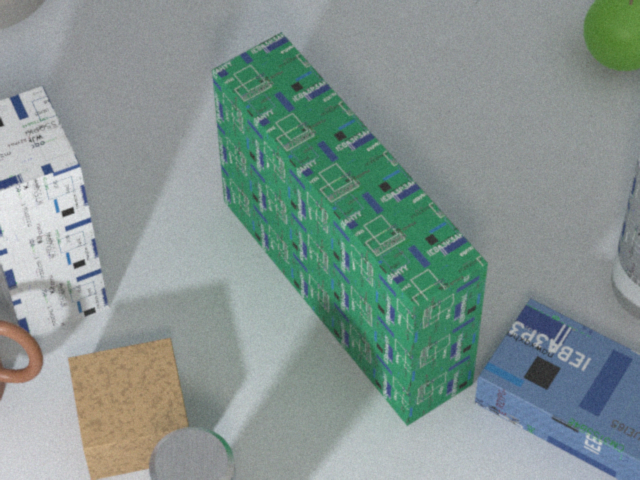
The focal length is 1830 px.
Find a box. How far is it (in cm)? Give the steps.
Pixel: (349, 228)
Endpoints: (219, 65), (473, 376)
Apparent size = √((473 - 219)² + (376 - 65)²) = 402 px
Real size ≈ 28.2 cm
Depth = focal length · real size / apparent size = 1830 · 28.2 / 402 = 128.4 cm
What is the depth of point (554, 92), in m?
1.457
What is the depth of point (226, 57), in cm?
148.0
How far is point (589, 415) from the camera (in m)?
1.253
